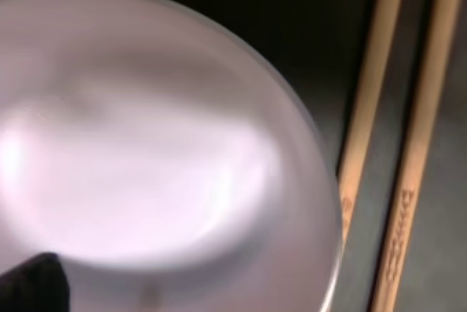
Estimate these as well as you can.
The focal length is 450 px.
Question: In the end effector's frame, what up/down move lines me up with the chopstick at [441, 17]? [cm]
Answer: Go 4 cm up.

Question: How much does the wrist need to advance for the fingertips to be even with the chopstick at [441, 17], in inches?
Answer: The chopstick at [441, 17]: 3 in.

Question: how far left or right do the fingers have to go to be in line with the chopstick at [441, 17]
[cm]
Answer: 5 cm to the right, approximately.

